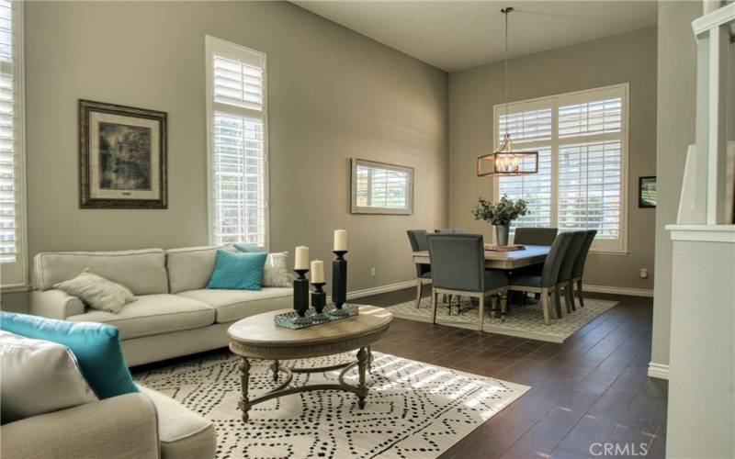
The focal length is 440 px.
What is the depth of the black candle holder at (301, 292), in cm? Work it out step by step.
Opposite edges: (301, 268), (301, 316)
Physical size ~ 28.1 cm
Size in the image = 316 - 268 = 48 px
Distance from the camera = focal length * physical size / size in the image = 440 * 28.1 / 48 = 257.6 cm
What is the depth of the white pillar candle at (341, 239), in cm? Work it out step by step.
Opposite edges: (340, 228), (340, 251)
Physical size ~ 14.0 cm
Size in the image = 251 - 228 = 23 px
Distance from the camera = focal length * physical size / size in the image = 440 * 14.0 / 23 = 267.8 cm
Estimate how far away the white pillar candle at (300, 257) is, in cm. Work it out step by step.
Opposite edges: (301, 245), (301, 270)
Physical size ~ 13.9 cm
Size in the image = 270 - 245 = 25 px
Distance from the camera = focal length * physical size / size in the image = 440 * 13.9 / 25 = 244.6 cm
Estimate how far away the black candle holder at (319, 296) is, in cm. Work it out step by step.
Opposite edges: (318, 282), (318, 313)
Physical size ~ 18.7 cm
Size in the image = 313 - 282 = 31 px
Distance from the camera = focal length * physical size / size in the image = 440 * 18.7 / 31 = 265.4 cm
